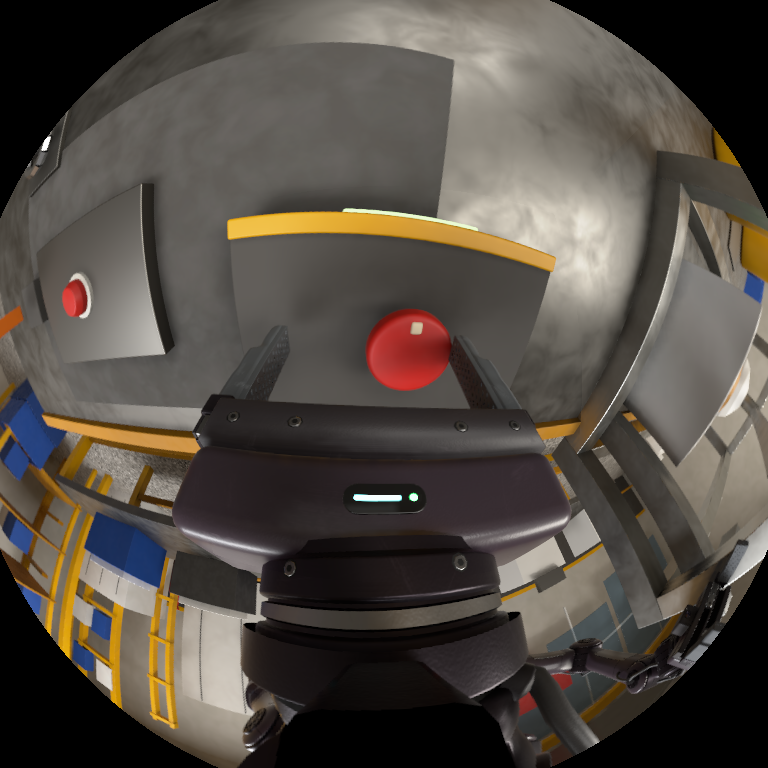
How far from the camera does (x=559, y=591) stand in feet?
8.50

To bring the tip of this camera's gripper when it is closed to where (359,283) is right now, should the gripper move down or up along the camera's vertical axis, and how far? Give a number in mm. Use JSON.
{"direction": "up", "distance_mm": 43}

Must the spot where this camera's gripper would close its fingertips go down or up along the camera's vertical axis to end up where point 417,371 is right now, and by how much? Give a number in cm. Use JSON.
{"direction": "down", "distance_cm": 1.9}

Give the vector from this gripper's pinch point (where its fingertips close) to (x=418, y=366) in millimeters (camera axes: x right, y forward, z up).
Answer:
(32, 11, -15)

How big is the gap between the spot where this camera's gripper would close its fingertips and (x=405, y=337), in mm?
22

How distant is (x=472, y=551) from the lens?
1.63 inches

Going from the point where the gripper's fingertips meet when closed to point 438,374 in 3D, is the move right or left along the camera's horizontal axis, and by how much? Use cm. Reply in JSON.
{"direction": "right", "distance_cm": 4.8}

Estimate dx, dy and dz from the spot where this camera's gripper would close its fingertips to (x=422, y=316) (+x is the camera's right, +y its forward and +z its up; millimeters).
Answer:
(32, -9, 15)

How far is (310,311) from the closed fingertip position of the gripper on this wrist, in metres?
0.05

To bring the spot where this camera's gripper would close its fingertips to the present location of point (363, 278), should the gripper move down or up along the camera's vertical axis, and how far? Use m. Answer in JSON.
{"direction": "up", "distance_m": 0.046}

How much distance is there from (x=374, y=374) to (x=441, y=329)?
0.179 ft

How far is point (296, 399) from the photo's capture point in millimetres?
218

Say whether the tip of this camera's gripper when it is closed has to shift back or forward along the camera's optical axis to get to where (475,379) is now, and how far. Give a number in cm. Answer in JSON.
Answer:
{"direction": "back", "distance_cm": 3.3}

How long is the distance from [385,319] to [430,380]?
0.184 feet

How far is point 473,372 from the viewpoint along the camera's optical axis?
0.13 meters

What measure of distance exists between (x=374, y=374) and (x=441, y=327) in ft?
0.18

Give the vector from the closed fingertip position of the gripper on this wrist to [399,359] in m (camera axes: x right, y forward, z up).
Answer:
(0.019, 0.006, -0.011)

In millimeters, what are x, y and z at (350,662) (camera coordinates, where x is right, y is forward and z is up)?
(-5, 19, -39)

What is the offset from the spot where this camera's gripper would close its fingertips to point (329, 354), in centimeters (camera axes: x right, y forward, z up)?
(-3.5, 3.5, -0.4)

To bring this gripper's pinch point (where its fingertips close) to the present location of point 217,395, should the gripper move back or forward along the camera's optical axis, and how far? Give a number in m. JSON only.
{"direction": "back", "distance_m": 0.074}
